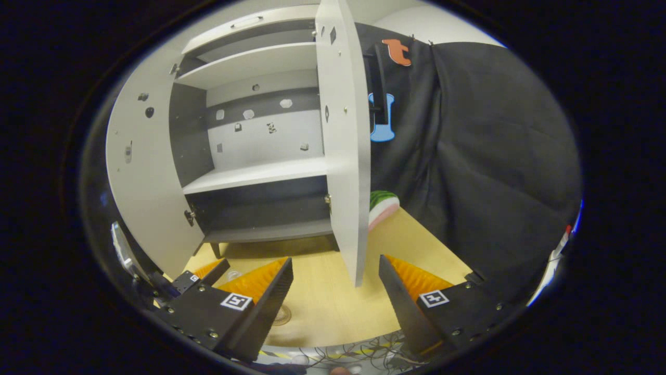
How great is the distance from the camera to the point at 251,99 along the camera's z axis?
509mm

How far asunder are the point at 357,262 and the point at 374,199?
437 millimetres

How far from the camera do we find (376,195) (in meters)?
0.69

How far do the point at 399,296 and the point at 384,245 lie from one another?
1.923ft

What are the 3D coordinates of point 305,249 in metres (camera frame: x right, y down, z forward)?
(-0.112, 0.261, 0.622)

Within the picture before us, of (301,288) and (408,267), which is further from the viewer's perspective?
(301,288)

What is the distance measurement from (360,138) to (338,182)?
0.478ft

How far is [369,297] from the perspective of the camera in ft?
1.30

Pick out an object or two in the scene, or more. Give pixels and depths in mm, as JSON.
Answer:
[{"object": "table", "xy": [333, 301], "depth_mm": 392}]

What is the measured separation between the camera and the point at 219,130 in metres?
0.53

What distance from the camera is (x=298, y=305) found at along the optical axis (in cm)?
37.8

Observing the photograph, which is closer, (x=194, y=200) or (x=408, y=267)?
(x=408, y=267)

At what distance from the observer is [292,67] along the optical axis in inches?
18.88

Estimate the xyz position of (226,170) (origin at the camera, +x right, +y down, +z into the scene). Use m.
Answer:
(-0.416, -0.095, 0.543)

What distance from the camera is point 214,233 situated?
0.51 m

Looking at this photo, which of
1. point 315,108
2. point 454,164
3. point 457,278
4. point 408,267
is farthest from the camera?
point 454,164

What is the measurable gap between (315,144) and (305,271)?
21.87 inches

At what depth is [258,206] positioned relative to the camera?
69.5cm
